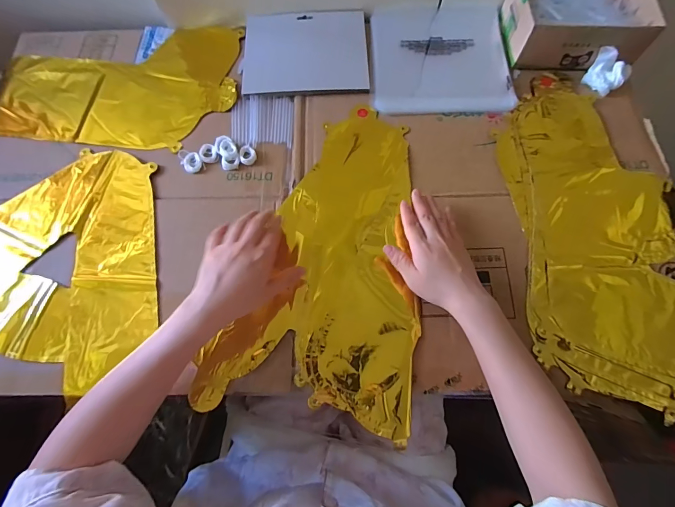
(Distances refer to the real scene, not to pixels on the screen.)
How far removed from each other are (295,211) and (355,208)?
8.2 cm

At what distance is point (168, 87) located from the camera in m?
0.542

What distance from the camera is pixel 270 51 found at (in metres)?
0.568

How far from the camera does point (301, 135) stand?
515mm

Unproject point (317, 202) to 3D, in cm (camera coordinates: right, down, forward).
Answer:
(-2.7, -6.9, 47.6)

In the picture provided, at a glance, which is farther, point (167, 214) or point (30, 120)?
point (30, 120)

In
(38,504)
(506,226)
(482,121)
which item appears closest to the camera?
(38,504)

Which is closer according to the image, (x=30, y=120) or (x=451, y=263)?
(x=451, y=263)

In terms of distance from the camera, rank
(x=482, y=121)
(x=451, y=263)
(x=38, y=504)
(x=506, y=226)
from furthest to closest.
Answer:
1. (x=482, y=121)
2. (x=506, y=226)
3. (x=451, y=263)
4. (x=38, y=504)

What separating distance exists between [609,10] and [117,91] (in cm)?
76.7

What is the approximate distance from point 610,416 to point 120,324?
2.662 feet

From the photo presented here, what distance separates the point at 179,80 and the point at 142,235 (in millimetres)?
263

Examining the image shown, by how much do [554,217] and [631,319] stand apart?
0.487ft

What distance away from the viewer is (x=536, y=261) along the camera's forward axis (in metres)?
0.447

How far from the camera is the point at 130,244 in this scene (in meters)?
0.462

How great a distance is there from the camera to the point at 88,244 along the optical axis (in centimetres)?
46.1

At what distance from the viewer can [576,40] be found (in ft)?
1.667

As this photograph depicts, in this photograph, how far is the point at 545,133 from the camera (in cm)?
50.6

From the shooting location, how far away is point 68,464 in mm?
310

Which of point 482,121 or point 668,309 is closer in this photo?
point 668,309

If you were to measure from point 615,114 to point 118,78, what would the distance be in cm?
77.2

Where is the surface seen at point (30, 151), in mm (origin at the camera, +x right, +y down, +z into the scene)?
(-460, -153, 524)

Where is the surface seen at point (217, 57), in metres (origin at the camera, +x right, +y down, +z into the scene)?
(-0.245, -0.400, 0.717)
